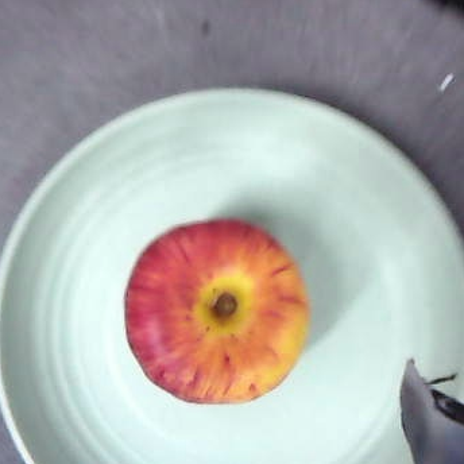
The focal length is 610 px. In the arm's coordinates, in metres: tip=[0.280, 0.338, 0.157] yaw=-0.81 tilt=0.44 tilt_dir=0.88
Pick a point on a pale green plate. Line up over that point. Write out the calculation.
Pale green plate: pixel (93, 223)
Where the gripper would land: (206, 367)
Error right in the picture ≈ -0.053 m
Error up in the picture ≈ 0.057 m
Picture right, in the arm's axes = (cos(yaw), sin(yaw)) = (cos(-0.81), sin(-0.81)) = (0.689, -0.724)
Picture up, in the arm's axes = (-sin(yaw), cos(yaw)) = (0.724, 0.689)
Move = error right × picture right + error up × picture up = -0.053 × (0.689, -0.724) + 0.057 × (0.724, 0.689) = (0.005, 0.078) m
New position = tip + move = (0.280, 0.338) + (0.005, 0.078) = (0.285, 0.416) m
Length of the move = √(0.005² + 0.078²) = 0.078 m
Lined up already (within 0.02 m)? 0.078 ≥ 0.02, so no
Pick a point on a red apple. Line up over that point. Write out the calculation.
Red apple: pixel (217, 309)
Where the gripper would land: (206, 367)
Error right in the picture ≈ 0.003 m
Error up in the picture ≈ 0.019 m
Picture right, in the arm's axes = (cos(yaw), sin(yaw)) = (cos(-0.81), sin(-0.81)) = (0.689, -0.724)
Picture up, in the arm's axes = (-sin(yaw), cos(yaw)) = (0.724, 0.689)
Move = error right × picture right + error up × picture up = 0.003 × (0.689, -0.724) + 0.019 × (0.724, 0.689) = (0.016, 0.011) m
New position = tip + move = (0.280, 0.338) + (0.016, 0.011) = (0.296, 0.349) m
Length of the move = √(0.016² + 0.011²) = 0.019 m
Lined up already (within 0.02 m)? 0.019 < 0.02, so yes
